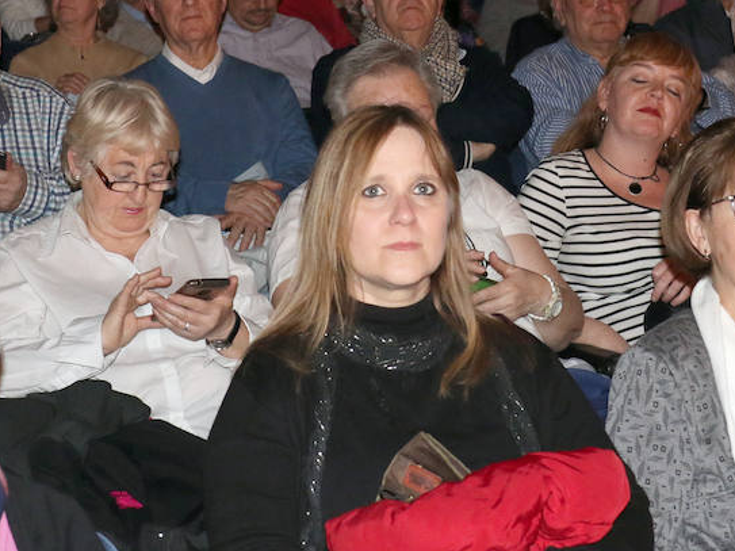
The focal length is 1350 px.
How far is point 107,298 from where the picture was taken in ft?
9.69

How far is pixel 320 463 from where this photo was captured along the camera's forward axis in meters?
2.16

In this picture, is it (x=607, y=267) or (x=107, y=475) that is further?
(x=607, y=267)

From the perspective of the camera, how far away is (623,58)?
3.56 meters

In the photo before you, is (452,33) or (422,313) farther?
(452,33)

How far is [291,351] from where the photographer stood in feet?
7.30

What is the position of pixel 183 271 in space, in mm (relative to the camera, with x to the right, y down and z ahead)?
(-416, -9, 3042)

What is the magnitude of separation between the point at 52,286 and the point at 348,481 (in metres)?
1.05

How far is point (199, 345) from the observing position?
9.68 feet

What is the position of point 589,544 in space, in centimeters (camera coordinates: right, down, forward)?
(34, 42, 213)

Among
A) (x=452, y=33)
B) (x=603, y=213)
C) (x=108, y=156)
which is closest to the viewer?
(x=108, y=156)

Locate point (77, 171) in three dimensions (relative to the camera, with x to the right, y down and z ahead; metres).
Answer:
(-0.66, -0.24, 3.02)

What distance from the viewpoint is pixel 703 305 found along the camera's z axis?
2.57 metres

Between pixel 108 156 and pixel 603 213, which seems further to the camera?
pixel 603 213

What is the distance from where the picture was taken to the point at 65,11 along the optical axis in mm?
4499

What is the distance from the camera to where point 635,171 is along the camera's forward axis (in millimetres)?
3577

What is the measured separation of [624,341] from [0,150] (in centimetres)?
169

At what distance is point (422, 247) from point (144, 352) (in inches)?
35.2

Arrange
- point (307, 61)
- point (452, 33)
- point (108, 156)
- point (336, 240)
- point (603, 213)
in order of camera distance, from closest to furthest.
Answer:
point (336, 240) → point (108, 156) → point (603, 213) → point (452, 33) → point (307, 61)

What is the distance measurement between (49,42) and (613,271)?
215cm

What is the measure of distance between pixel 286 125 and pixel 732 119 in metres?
1.68

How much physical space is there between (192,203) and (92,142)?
93cm

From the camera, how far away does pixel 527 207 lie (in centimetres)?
354
